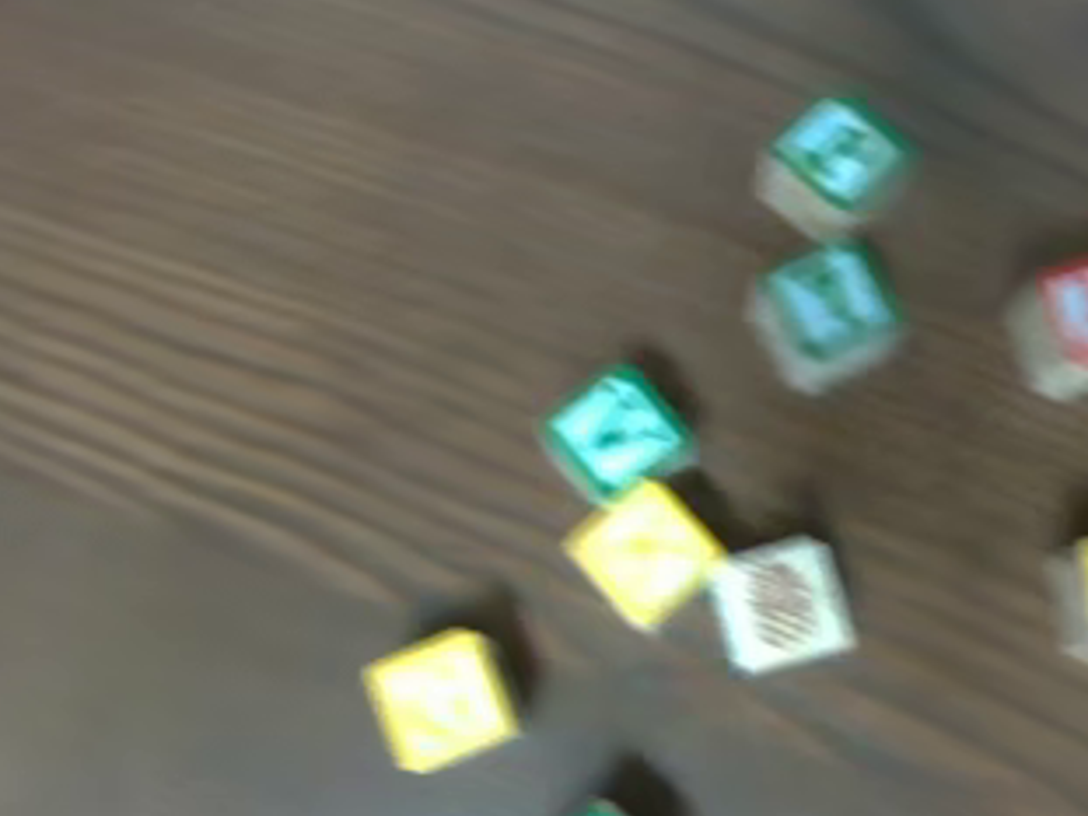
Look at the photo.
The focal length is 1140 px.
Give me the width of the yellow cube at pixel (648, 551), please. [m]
around 0.031m
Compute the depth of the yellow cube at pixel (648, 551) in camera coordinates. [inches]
around 12.2in
